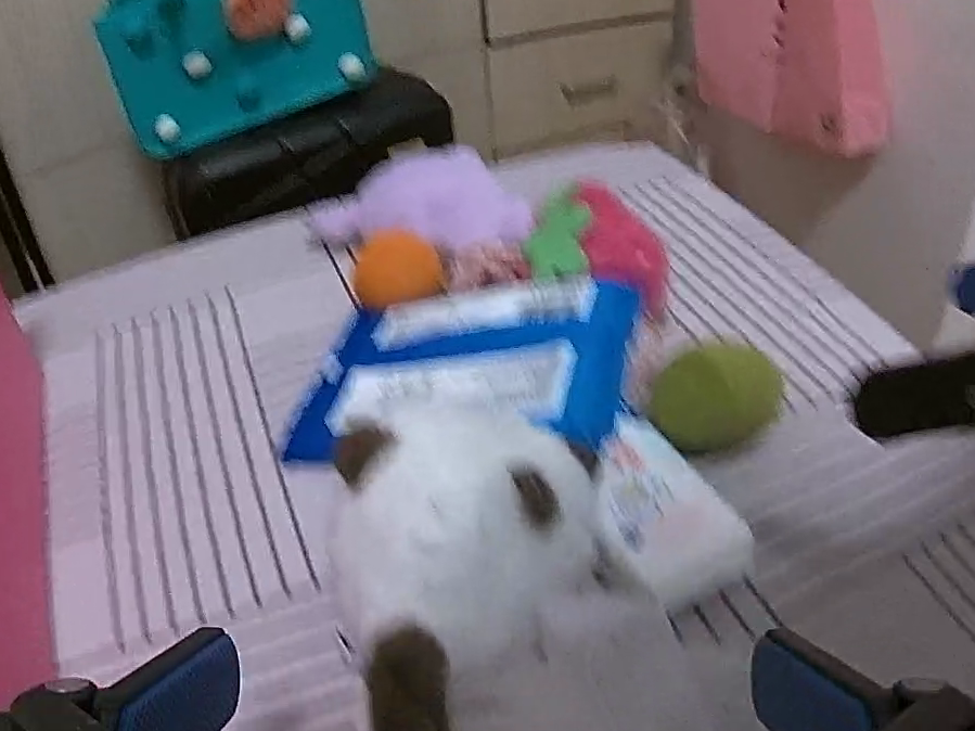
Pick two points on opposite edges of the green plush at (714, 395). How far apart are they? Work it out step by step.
Actual size ≈ 4.4 cm
Endpoints: (673, 354), (758, 439)
Size in pixels = √((758 - 673)² + (439 - 354)²) = 120 px
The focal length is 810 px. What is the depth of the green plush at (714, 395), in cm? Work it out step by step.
Distance from the camera = focal length × actual size / size in pixels = 810 × 4.4 / 120 = 29.7 cm
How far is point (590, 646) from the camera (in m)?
0.18
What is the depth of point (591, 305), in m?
0.28
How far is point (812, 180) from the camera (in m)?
1.02
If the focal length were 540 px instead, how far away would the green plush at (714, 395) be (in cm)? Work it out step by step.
Distance from the camera = focal length × actual size / size in pixels = 540 × 4.4 / 120 = 19.8 cm
